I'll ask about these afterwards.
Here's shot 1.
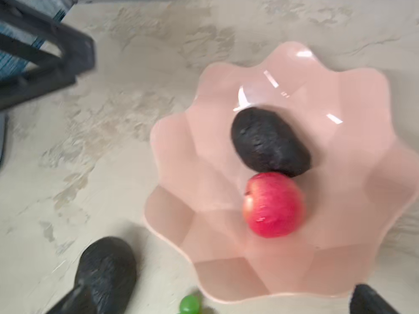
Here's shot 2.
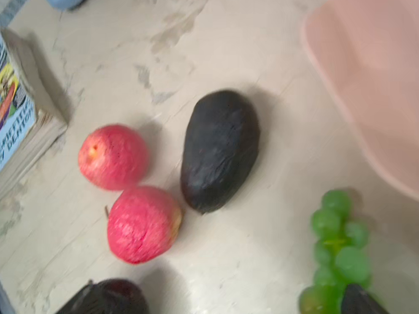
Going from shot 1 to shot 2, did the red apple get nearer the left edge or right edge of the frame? Left edge.
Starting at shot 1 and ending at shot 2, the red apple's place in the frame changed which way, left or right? Left.
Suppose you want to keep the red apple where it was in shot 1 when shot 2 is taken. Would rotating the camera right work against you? Yes.
